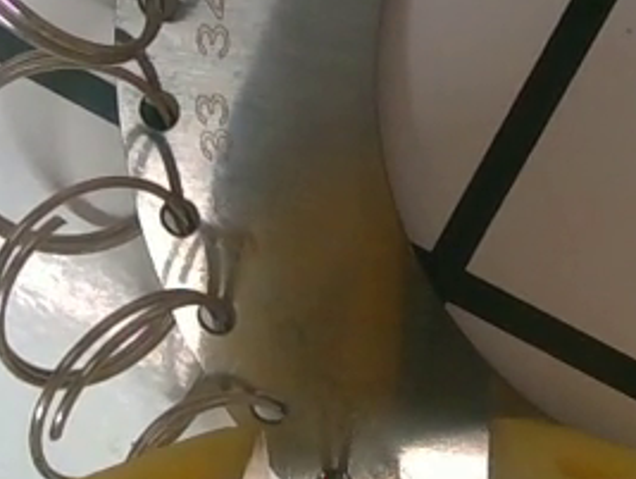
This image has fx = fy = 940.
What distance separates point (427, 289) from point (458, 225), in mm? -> That's roughly 8 mm.
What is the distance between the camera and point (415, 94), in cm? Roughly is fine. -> That's 9 cm.
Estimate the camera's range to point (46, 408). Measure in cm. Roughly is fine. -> 11 cm from the camera.
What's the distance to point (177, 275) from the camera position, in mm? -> I'd estimate 106 mm.
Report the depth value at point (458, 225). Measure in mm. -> The camera is 98 mm from point (458, 225).
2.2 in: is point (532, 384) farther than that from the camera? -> yes
